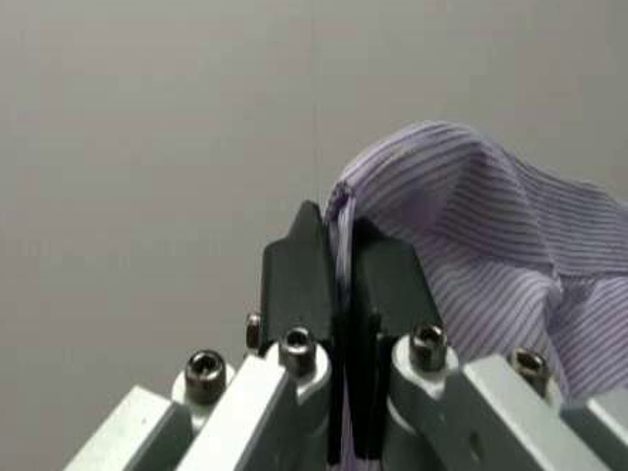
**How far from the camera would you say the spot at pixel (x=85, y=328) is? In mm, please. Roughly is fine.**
686 millimetres

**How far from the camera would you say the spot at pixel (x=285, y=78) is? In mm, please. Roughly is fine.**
904 millimetres

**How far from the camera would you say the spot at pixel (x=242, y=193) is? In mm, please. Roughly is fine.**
827 millimetres

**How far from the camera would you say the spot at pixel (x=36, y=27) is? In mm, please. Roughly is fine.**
832 millimetres

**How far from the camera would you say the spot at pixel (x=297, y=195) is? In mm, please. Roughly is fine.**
841 millimetres

